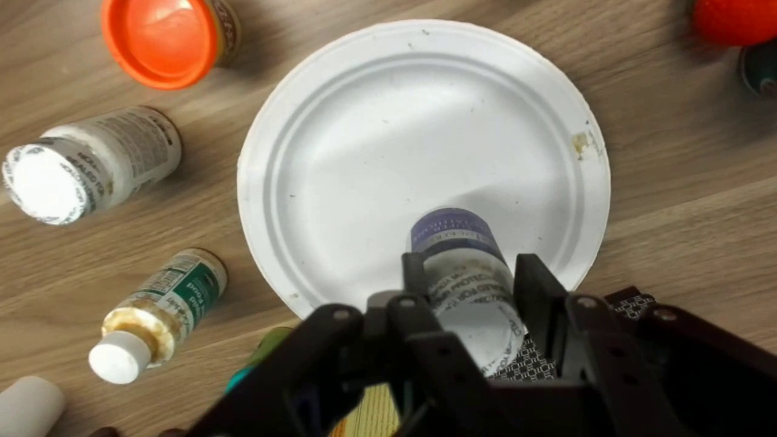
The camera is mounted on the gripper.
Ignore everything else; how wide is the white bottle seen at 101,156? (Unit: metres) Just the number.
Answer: 0.044
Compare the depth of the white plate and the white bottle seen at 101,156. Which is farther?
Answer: white plate
